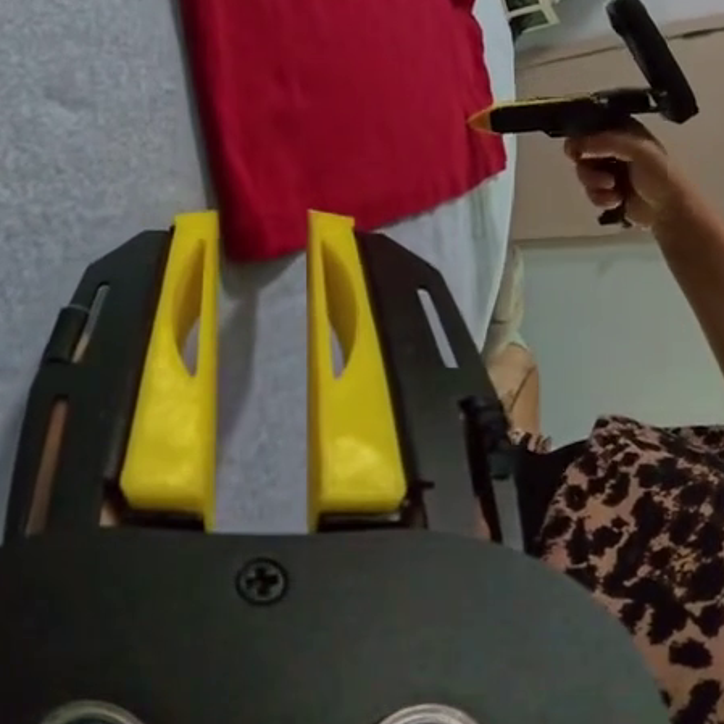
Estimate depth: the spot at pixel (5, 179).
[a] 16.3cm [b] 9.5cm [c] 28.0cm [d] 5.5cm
[b] 9.5cm
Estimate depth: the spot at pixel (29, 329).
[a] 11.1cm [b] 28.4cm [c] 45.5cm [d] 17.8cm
[a] 11.1cm
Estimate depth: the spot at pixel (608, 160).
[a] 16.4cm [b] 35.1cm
[b] 35.1cm
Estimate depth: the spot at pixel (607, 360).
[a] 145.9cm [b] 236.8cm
[b] 236.8cm
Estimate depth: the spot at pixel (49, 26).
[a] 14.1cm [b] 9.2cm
[b] 9.2cm
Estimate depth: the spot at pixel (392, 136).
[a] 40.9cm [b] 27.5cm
[b] 27.5cm
